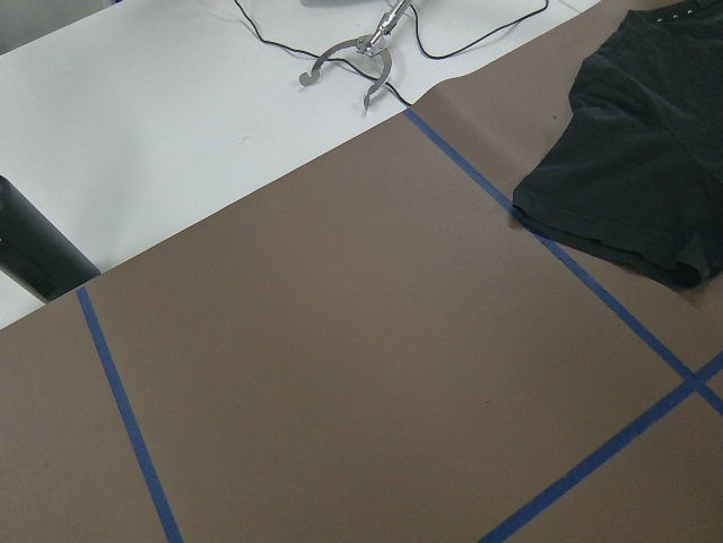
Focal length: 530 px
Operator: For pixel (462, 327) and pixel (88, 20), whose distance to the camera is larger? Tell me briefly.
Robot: I think pixel (88, 20).
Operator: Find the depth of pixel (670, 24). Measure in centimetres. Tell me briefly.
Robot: Maybe 63.6cm.
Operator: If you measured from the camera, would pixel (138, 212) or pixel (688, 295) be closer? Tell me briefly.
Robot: Pixel (688, 295) is in front.
